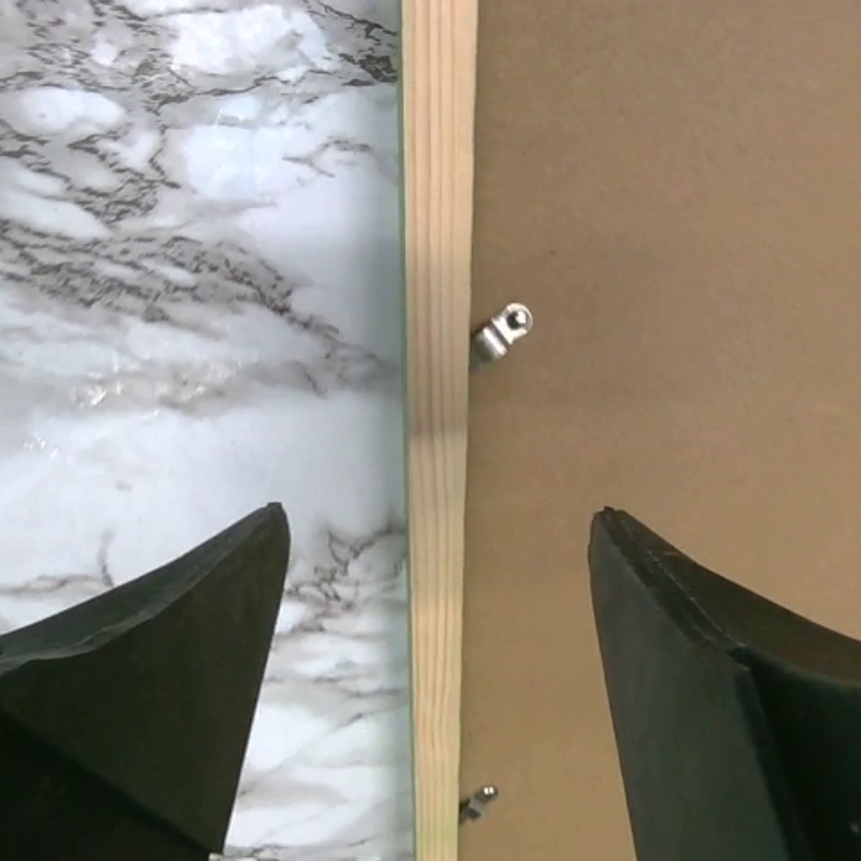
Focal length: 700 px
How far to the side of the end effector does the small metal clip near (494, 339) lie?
right 1.2 cm
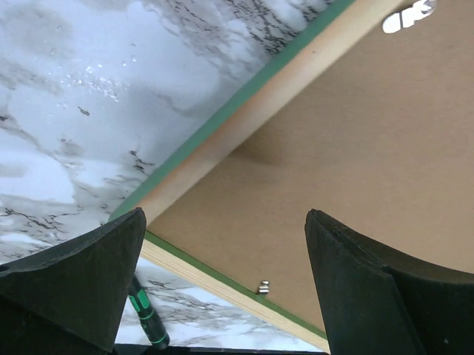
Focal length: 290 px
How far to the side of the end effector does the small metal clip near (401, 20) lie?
right 8.7 cm
